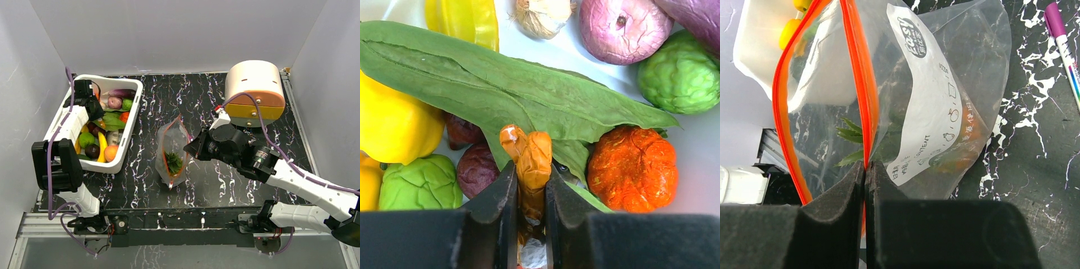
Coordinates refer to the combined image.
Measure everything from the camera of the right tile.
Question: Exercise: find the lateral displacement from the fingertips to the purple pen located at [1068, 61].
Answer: 222 mm right.

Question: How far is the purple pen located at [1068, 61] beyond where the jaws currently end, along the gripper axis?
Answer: 151 mm.

